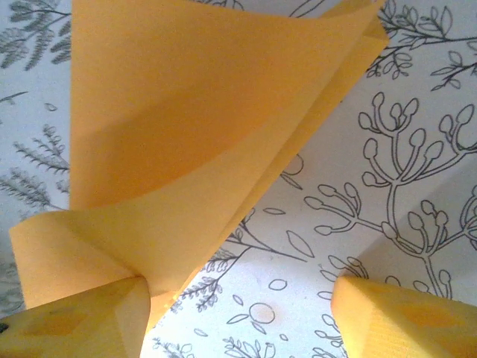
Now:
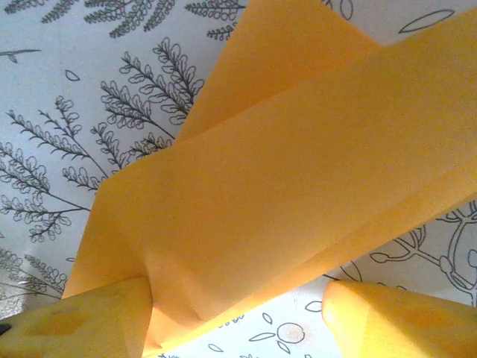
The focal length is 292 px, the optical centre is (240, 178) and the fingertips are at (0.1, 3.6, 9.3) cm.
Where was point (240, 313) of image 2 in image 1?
[213, 297]
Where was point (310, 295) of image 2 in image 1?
[270, 274]
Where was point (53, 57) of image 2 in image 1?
[36, 95]
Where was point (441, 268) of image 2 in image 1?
[385, 234]
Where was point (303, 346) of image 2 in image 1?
[276, 326]
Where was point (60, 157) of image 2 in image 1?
[54, 173]
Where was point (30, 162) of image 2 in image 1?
[34, 180]
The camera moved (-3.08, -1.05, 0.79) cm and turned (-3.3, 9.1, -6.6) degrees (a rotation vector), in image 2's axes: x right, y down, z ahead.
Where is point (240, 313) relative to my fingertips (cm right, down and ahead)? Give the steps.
Match in image 1: (213, 297)
Lens distortion: small
Corrected for the turn = (213, 297) rotated by (3.3, -9.1, 6.6) degrees = (153, 275)
Shift in x = 153 - 240 = -87 px
Pixels from centre = 153 - 240 = -87 px
Depth = (focal length · move right - pixels from centre · move ahead) / shift = (292 · (-3.08) - (-87) · 0.79) / (-87) = (-899.36 - (-68.73)) / (-87) = -830.63 / (-87) = 9.5 cm
Right of the camera = (x - centre x) · depth / focal length = (240 - 240) · 9.5 / 292 = 0.0 cm
Down from the camera = (y - centre y) · depth / focal length = (313 - 178) · 9.5 / 292 = 4.4 cm
Offset = (right, down, depth) - fingertips = (0.0, 4.4, 9.5) - (0.1, 3.6, 9.3) = (-0.1, 0.8, 0.2) cm
Between the fingers? yes
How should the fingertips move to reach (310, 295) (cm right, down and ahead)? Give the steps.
Match in image 1: (270, 274)
Lens distortion: small
Corrected for the turn = (270, 274) rotated by (3.3, -9.1, 6.6) degrees = (213, 256)
Shift in x = 213 - 310 = -97 px
Pixels from centre = 213 - 240 = -27 px
Depth = (focal length · move right - pixels from centre · move ahead) / shift = (292 · (-3.08) - (-27) · 0.79) / (-97) = (-899.36 - (-21.33)) / (-97) = -878.03 / (-97) = 9.1 cm
Right of the camera = (x - centre x) · depth / focal length = (310 - 240) · 9.1 / 292 = 2.2 cm
Down from the camera = (y - centre y) · depth / focal length = (295 - 178) · 9.1 / 292 = 3.6 cm
Offset = (right, down, depth) - fingertips = (2.2, 3.6, 9.1) - (0.1, 3.6, 9.3) = (2.1, 0.0, -0.2) cm
Between the fingers? maybe
